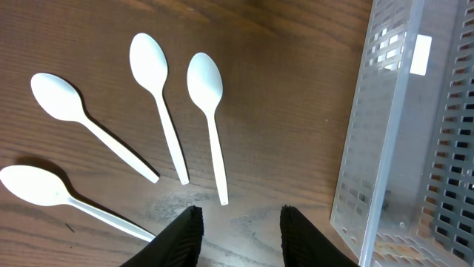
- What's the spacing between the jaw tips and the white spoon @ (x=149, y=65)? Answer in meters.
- 0.218 m
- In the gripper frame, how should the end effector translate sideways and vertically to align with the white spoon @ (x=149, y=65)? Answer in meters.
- left 0.096 m; up 0.025 m
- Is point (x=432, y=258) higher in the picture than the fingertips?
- no
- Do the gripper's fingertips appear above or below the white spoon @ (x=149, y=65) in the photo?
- below
